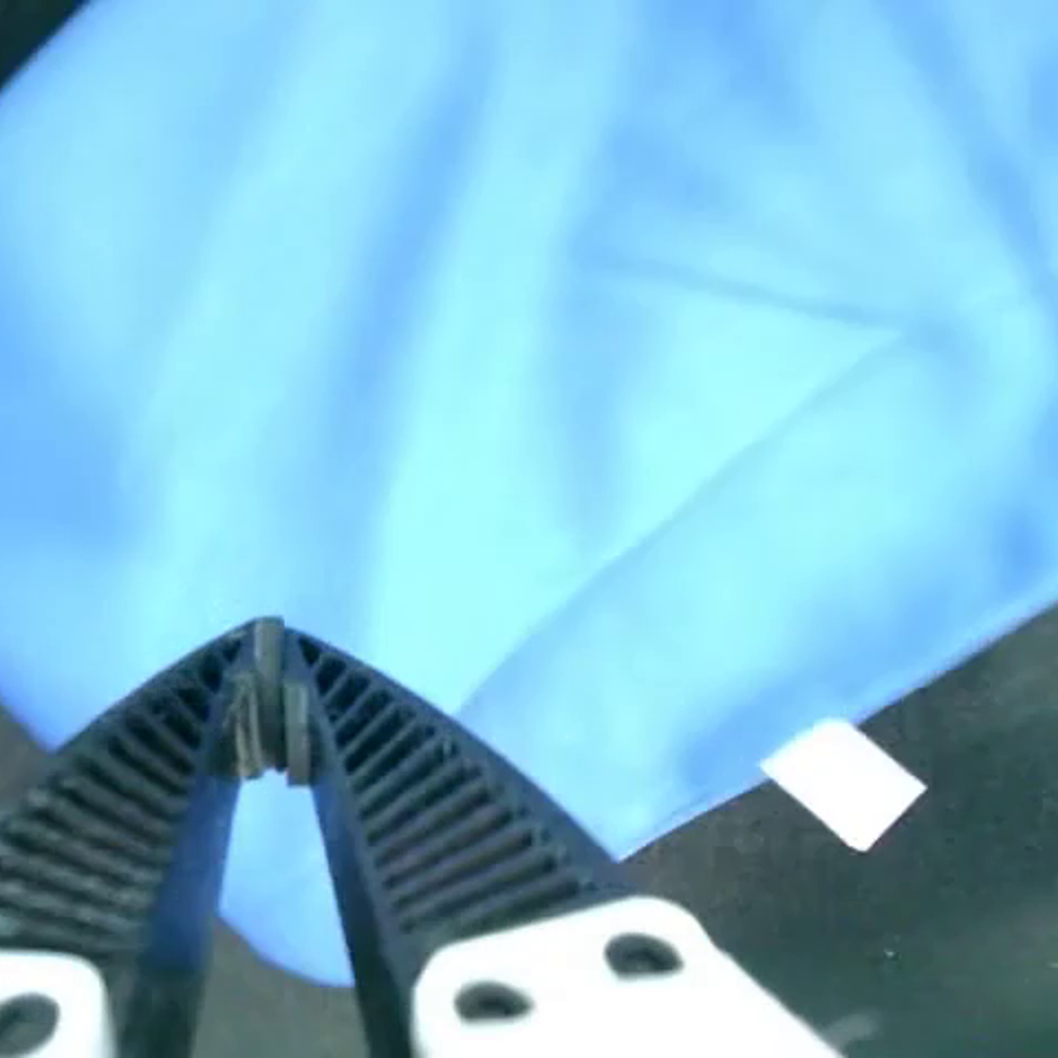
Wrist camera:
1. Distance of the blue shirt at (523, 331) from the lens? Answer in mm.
approximately 181mm
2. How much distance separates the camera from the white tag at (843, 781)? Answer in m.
approximately 0.186m
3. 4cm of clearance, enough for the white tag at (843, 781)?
yes
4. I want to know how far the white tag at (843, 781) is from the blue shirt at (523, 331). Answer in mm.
approximately 102mm
